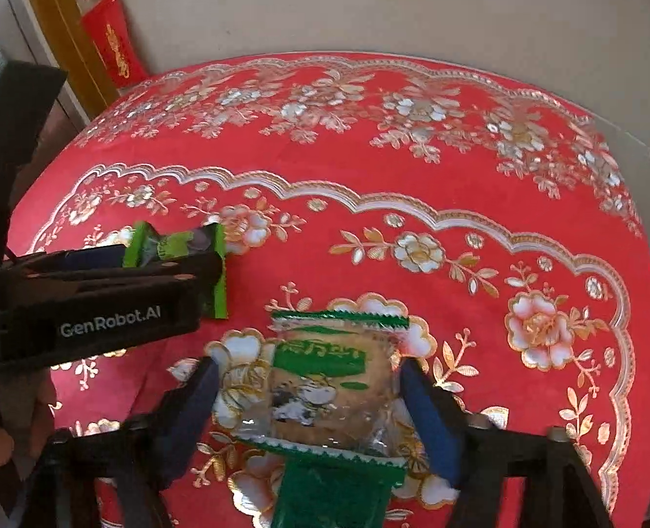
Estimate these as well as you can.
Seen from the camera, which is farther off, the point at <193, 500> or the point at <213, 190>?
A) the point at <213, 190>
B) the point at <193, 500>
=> A
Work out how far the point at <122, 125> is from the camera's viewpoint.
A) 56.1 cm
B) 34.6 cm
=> B
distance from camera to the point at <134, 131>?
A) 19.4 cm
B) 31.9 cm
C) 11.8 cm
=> B
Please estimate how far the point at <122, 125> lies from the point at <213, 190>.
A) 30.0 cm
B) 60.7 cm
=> A
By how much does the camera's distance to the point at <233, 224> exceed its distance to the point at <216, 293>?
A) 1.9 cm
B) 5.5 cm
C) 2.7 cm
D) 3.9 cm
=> D
